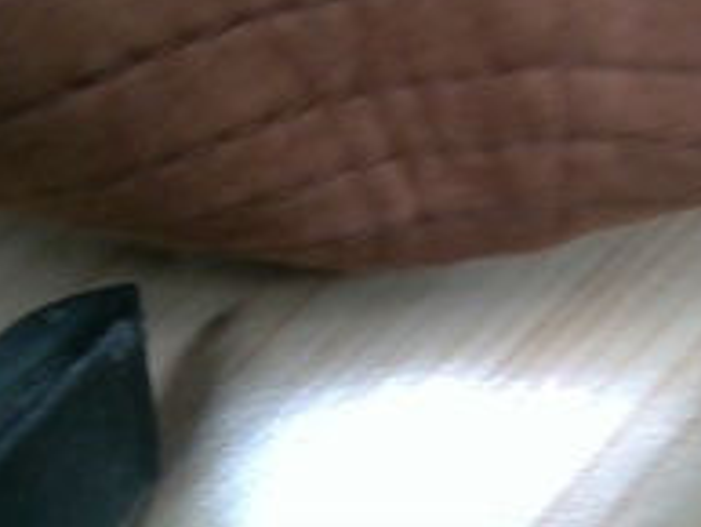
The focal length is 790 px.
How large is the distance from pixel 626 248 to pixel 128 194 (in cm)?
7.4

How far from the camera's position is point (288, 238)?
99 mm

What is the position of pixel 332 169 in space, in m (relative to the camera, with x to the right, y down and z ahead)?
(-0.002, -0.011, 0.091)

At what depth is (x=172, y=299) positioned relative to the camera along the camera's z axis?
0.13m

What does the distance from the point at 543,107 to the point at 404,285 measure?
4.5cm

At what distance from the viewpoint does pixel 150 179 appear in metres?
0.09

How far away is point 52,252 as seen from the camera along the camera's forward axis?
0.431ft

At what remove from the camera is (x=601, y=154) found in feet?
0.29

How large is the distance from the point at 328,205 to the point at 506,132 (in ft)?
0.07

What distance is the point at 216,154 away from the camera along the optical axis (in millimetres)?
86

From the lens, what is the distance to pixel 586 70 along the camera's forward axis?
8.0cm

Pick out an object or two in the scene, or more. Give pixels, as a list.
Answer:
- brim (397,70)

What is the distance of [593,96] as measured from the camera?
0.08 metres

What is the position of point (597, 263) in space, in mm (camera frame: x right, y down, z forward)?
(39, 0, 120)
